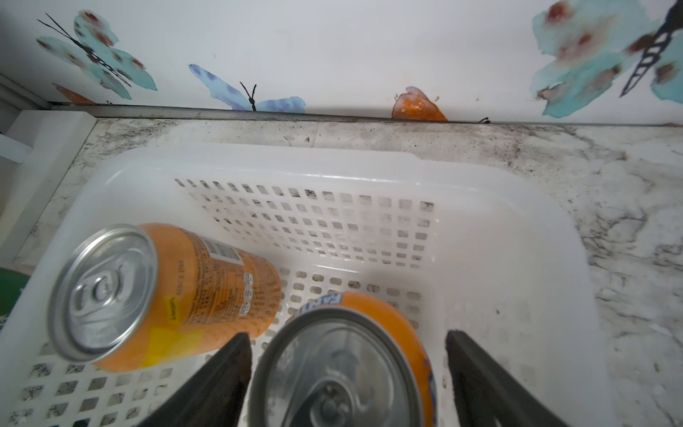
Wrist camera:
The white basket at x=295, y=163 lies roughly 8 centimeters from the fingertips.
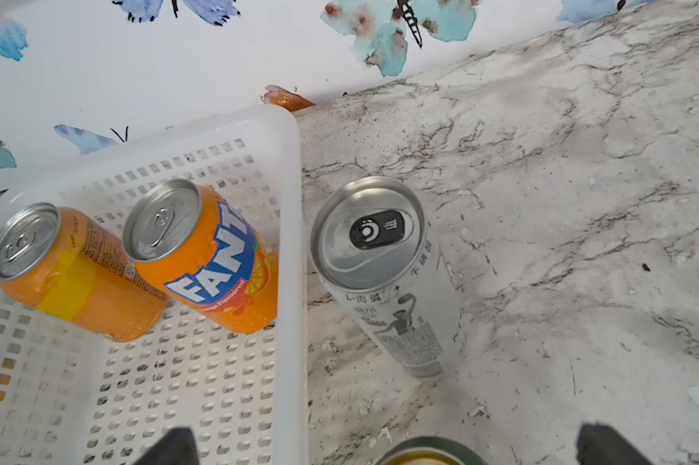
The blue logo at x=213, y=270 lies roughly 20 centimeters from the fingertips.
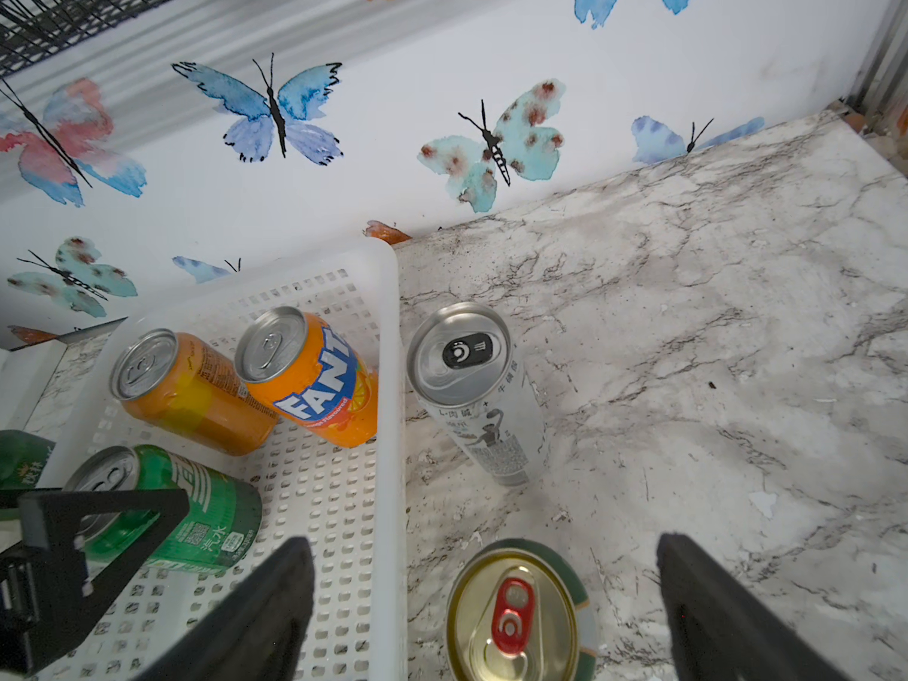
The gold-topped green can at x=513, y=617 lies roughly 9 centimeters from the fingertips.
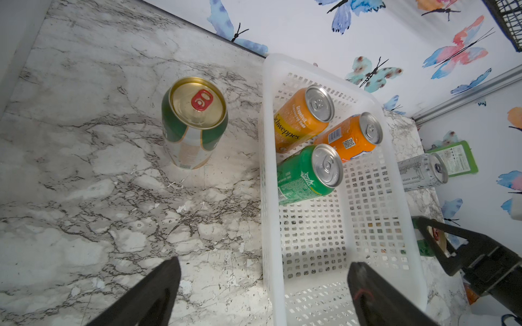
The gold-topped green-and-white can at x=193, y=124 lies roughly 13 centimeters from the fingertips.
